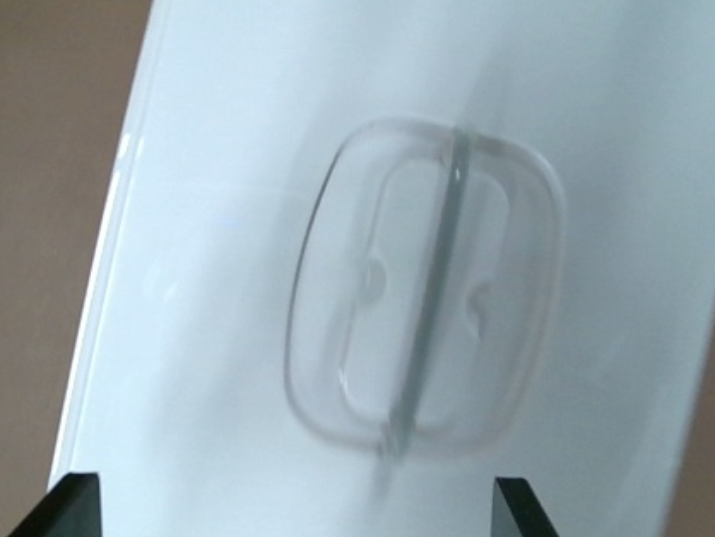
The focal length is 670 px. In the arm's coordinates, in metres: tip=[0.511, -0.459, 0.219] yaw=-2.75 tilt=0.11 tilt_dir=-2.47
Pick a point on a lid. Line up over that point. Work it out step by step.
Lid: at (421, 212)
Spot straight below the gripper: (290, 395)
Gap right in the picture ≈ 0.053 m
Gap up in the picture ≈ 0.067 m
Picture right, in the arm's axes = (cos(yaw), sin(yaw)) = (cos(-2.75), sin(-2.75)) = (-0.924, -0.382)
Picture up, in the arm's axes = (-sin(yaw), cos(yaw)) = (0.382, -0.924)
Move = gap right · picture right + gap up · picture up = 0.053 · (-0.924, -0.382) + 0.067 · (0.382, -0.924) = (-0.023, -0.082) m
Goal = tip + move = (0.511, -0.459) + (-0.023, -0.082) = (0.488, -0.541) m
Distance to move = √((-0.023)² + (-0.082)²) = 0.085 m
Lined up to begin with (within 0.02 m)? 0.085 ≥ 0.02, so no
